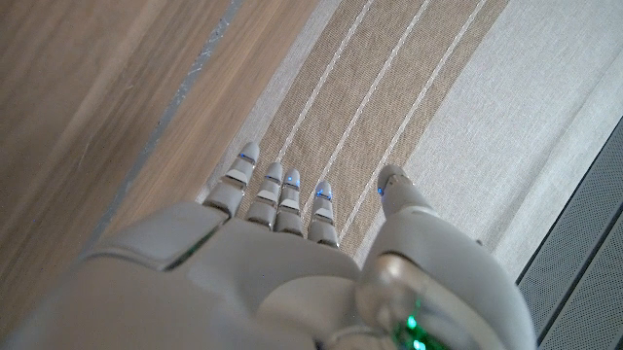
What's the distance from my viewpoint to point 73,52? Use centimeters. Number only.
11.9
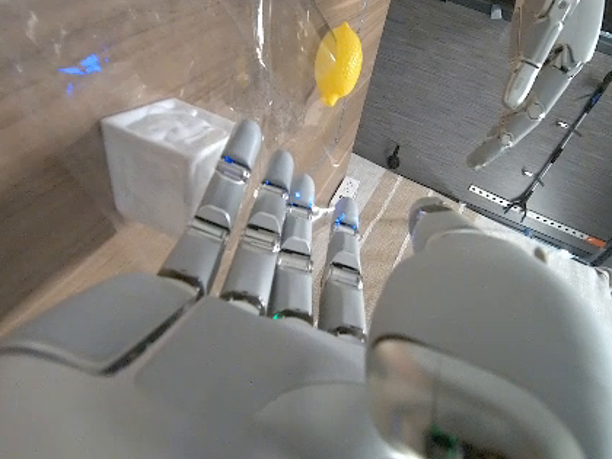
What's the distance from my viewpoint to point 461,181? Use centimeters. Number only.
219.9
